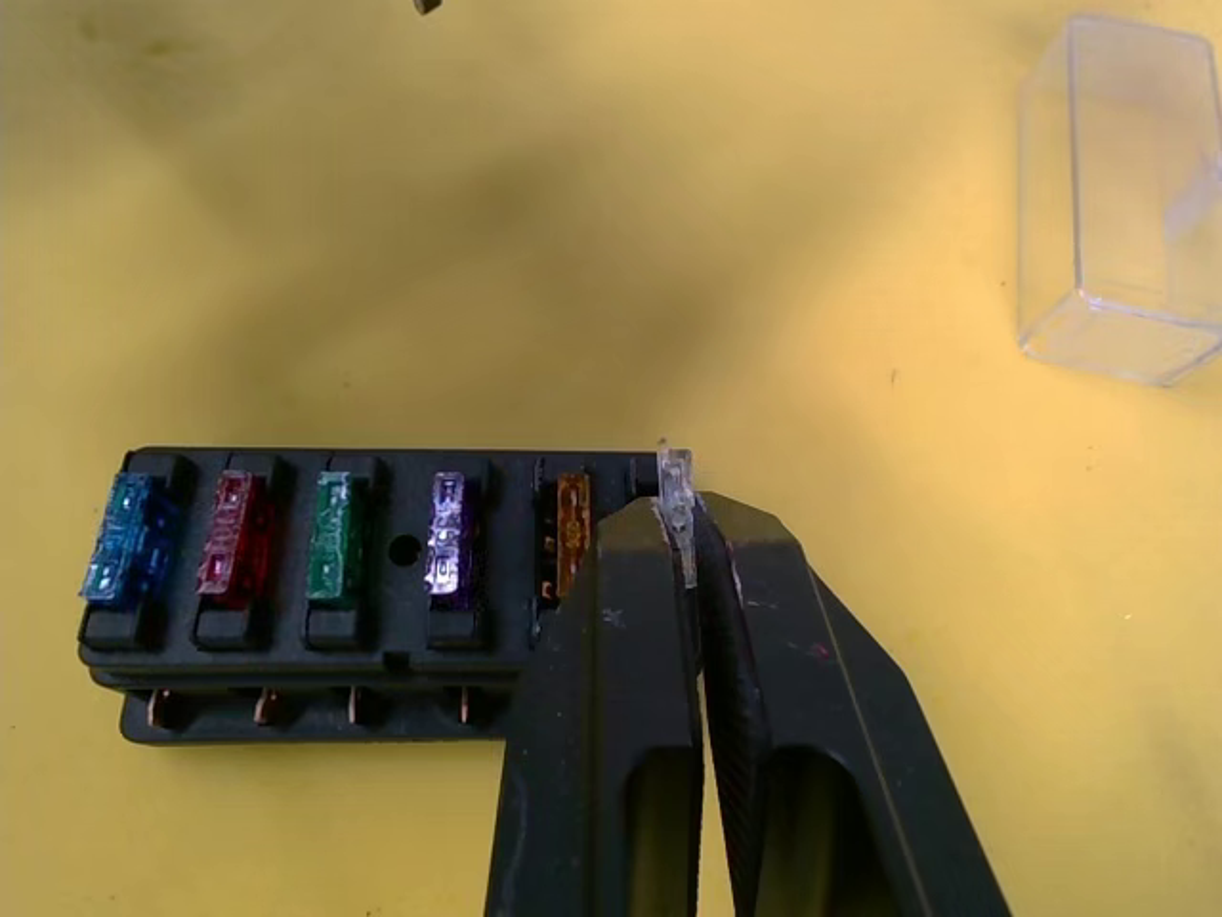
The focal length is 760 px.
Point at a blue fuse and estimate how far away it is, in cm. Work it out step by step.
Location: (128, 564)
Edges: (116, 606), (155, 478)
Span in pixels = sqrt((155 - 116)^2 + (606 - 478)^2) = 134 px
Actual span ≈ 1.9 cm
Distance = focal length * actual span / span in pixels = 760 * 1.9 / 134 = 10.8 cm
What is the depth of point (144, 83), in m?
0.179
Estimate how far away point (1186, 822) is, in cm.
12.9
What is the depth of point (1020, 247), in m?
0.180
